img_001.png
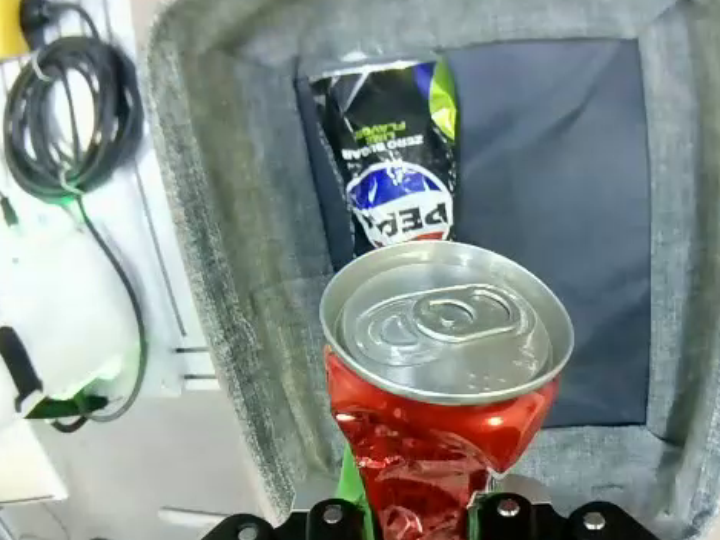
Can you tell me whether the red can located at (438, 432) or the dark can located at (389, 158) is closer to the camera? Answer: red can
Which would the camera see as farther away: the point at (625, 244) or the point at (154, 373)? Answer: point at (154, 373)
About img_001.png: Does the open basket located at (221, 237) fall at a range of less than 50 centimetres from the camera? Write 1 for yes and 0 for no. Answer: 1
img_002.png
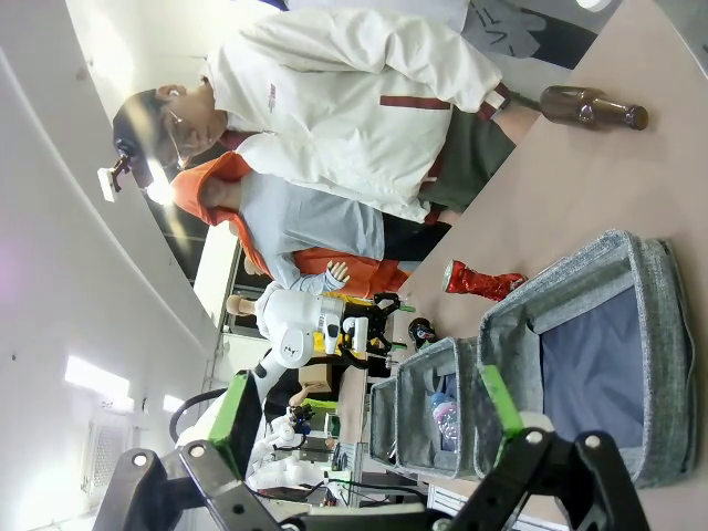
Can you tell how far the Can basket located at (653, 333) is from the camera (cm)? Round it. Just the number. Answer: 24
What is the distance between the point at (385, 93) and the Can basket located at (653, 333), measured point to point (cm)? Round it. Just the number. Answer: 68
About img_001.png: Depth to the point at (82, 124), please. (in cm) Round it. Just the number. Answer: 45
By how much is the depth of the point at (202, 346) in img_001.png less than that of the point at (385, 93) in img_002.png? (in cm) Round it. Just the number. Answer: 25
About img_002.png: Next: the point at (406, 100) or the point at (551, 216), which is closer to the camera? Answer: point at (551, 216)
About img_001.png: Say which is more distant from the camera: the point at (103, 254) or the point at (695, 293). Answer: point at (103, 254)
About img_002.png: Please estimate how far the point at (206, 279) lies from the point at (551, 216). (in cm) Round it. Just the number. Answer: 468
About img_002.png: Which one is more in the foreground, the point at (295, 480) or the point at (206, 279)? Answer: point at (295, 480)
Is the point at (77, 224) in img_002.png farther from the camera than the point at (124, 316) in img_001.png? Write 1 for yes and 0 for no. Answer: 1
